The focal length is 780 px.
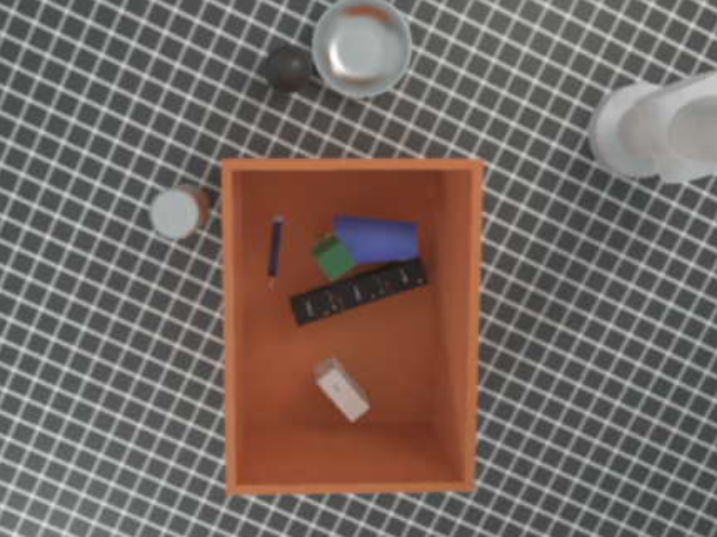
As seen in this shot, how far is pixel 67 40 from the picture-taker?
104.3 centimetres

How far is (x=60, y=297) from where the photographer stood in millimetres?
1092

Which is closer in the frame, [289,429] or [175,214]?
[175,214]

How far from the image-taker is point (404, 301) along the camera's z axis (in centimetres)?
113.9

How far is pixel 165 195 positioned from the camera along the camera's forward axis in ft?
3.173

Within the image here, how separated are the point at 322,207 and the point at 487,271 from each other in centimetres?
25.9

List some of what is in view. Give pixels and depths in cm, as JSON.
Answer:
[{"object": "box", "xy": [340, 387], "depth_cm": 107.2}, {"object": "bowl", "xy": [362, 45], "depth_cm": 108.0}, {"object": "cup", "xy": [376, 239], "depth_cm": 101.0}]

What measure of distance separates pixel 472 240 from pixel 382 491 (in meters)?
0.320

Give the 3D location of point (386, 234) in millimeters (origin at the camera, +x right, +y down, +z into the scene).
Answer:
(35, -44, 1013)

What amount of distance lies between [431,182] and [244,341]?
0.353m

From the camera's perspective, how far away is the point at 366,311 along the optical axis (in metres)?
1.136

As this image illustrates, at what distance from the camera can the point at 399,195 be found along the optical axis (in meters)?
1.116

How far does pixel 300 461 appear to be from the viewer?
1009mm

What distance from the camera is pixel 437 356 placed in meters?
1.113

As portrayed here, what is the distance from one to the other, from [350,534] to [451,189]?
54.9 centimetres

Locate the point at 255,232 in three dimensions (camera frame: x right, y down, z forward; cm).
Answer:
(-14.7, -5.1, 110.4)
